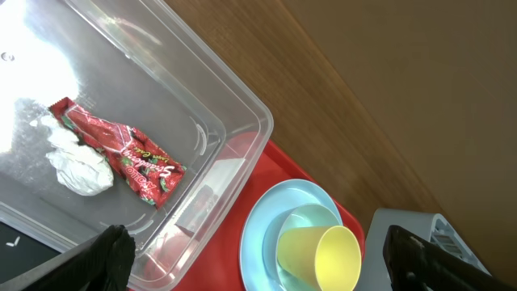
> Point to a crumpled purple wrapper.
crumpled purple wrapper not visible
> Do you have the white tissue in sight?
yes
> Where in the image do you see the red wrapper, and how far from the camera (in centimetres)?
[122, 149], 26.2 centimeters
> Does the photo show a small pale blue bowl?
yes
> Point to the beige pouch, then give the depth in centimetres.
beige pouch not found
